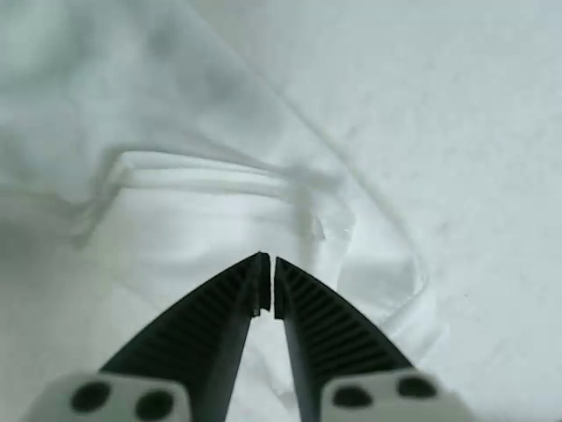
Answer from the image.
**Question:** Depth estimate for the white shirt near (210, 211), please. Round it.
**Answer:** Around 20 centimetres.

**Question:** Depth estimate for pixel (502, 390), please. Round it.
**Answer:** Around 23 centimetres.

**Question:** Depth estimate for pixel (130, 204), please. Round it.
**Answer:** Around 19 centimetres.

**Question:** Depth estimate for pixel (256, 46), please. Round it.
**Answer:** Around 18 centimetres.

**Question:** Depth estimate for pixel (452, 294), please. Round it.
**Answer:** Around 21 centimetres.

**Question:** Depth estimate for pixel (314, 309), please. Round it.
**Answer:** Around 11 centimetres.

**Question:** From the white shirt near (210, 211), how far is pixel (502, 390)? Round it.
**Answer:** Around 20 centimetres.

